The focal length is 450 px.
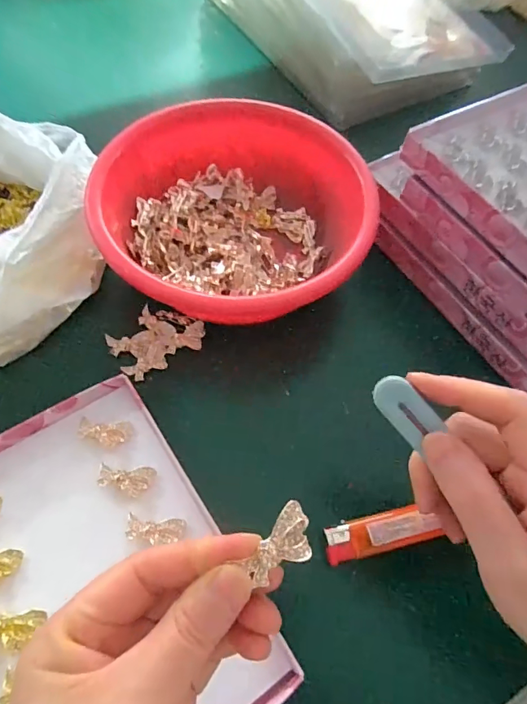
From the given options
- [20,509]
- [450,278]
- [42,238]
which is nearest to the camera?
[20,509]

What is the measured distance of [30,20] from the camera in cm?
58.1

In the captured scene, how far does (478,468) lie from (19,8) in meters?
0.73

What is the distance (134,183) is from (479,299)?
0.27 m

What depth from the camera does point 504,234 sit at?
0.28 metres

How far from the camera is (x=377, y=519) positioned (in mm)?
260

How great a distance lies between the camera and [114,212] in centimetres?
31.5

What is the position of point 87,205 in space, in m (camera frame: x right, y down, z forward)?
(-0.115, -0.096, 0.294)

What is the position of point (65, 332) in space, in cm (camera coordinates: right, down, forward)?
(-16.1, -1.6, 36.5)

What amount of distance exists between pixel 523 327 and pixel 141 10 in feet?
2.30

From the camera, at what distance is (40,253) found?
0.959 feet

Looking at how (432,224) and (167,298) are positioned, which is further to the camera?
(432,224)

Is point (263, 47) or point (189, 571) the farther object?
point (263, 47)

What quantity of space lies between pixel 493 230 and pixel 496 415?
0.486 feet

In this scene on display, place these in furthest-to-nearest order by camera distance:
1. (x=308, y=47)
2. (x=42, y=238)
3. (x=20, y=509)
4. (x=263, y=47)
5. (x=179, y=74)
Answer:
(x=179, y=74)
(x=263, y=47)
(x=308, y=47)
(x=42, y=238)
(x=20, y=509)

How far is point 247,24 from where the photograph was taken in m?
0.49

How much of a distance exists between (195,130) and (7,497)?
0.942ft

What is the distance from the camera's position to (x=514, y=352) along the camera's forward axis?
30.4 cm

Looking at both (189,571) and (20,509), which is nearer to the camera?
(189,571)

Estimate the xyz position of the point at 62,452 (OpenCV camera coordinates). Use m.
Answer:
(-0.116, 0.058, 0.259)

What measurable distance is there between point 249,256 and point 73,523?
0.700 feet

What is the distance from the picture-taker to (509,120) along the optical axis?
1.096ft

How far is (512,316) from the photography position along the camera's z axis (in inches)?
11.68
